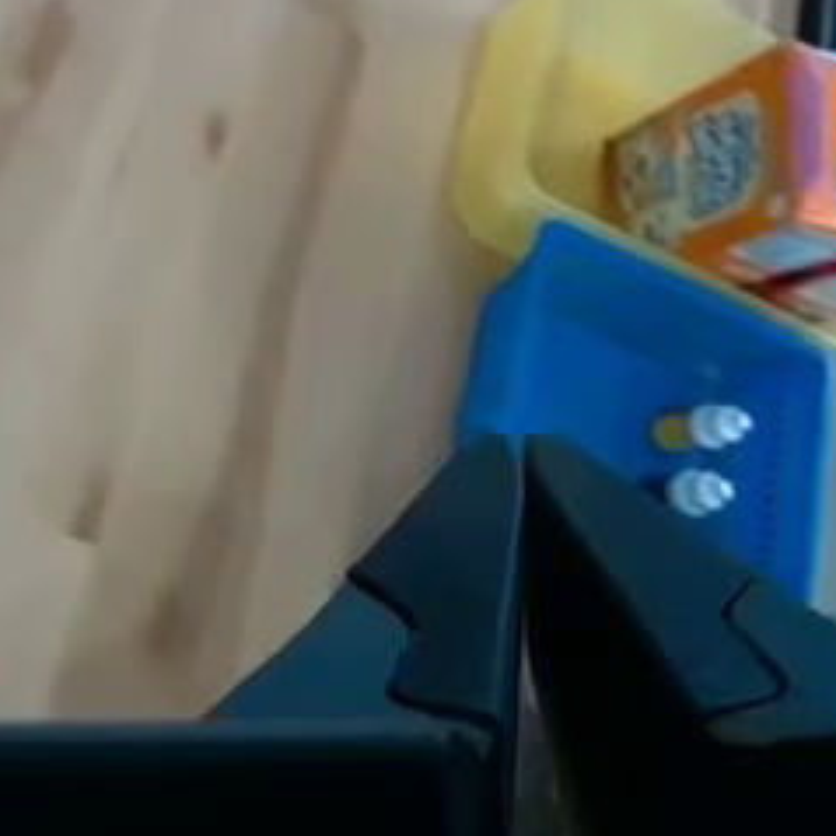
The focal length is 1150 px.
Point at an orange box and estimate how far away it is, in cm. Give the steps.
Pixel: (739, 173)
Edges: (711, 86), (803, 271)
Span in the image = sqrt((803 - 711)^2 + (271 - 86)^2) = 207 px
Actual span: about 8.2 cm
Distance = focal length * actual span / span in the image = 1150 * 8.2 / 207 = 45.6 cm
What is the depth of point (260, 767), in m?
0.036
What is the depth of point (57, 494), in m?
0.372
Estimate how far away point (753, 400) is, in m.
0.495
